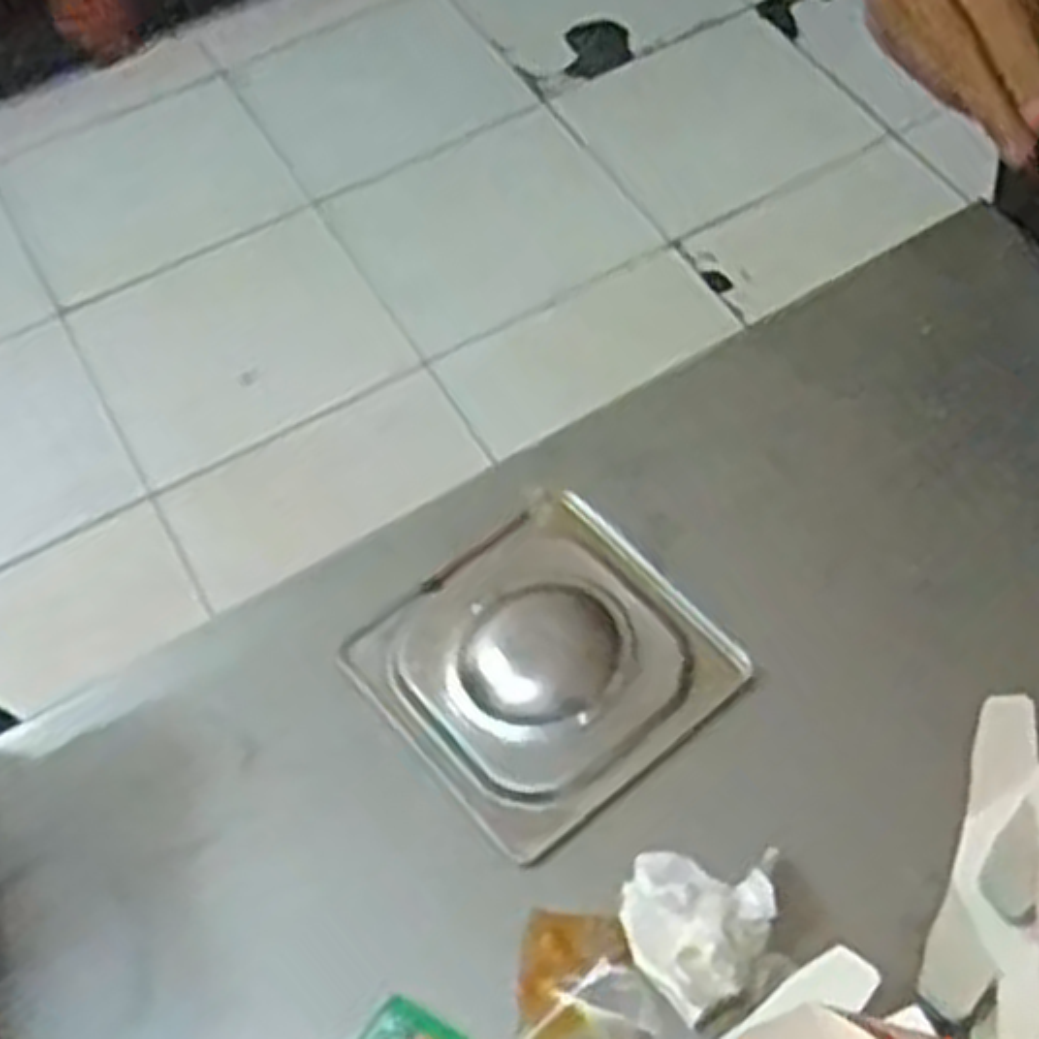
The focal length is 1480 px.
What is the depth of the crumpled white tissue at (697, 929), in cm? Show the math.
Opposite edges: (695, 860), (695, 1030)
True span: about 8.1 cm
Span in the image = 1030 - 860 = 170 px
Depth = focal length * true span / span in the image = 1480 * 8.1 / 170 = 70.5 cm
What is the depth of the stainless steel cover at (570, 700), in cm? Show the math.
Opposite edges: (428, 766), (660, 571)
True span: about 16.7 cm
Span in the image = sqrt((660 - 428)^2 + (766 - 571)^2) = 303 px
Depth = focal length * true span / span in the image = 1480 * 16.7 / 303 = 81.6 cm
